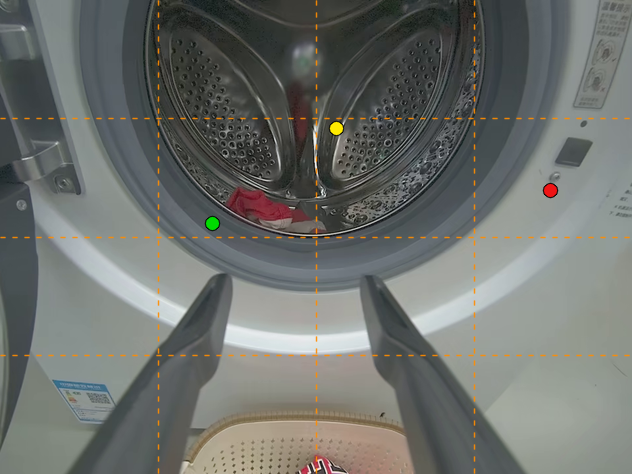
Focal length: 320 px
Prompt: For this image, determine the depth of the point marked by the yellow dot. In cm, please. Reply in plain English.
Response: It's 56.2cm away.

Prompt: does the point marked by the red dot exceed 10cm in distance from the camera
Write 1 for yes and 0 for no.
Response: 1

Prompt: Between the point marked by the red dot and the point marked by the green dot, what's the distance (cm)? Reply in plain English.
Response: Close to 29.0cm.

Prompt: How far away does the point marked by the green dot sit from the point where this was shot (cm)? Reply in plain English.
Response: It's 29.3cm away.

